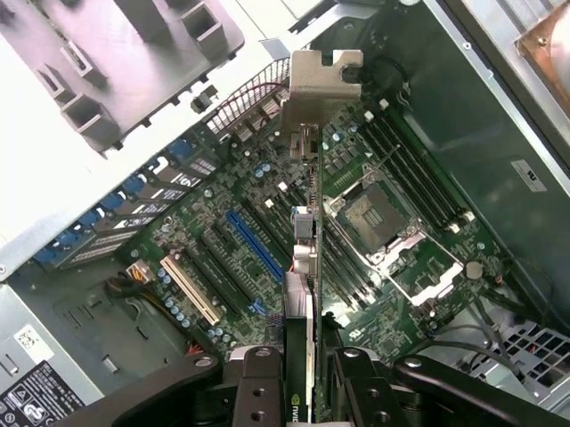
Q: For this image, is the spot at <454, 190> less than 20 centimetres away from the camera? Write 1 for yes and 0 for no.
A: 0
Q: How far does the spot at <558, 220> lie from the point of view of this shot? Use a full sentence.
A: The image puts the spot at <558, 220> at a depth of 26.7 centimetres.
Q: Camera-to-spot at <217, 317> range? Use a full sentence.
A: The spot at <217, 317> lies at roughly 36.2 centimetres from the camera.
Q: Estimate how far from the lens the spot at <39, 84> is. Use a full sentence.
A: The camera sees the spot at <39, 84> at a depth of 37.9 centimetres.
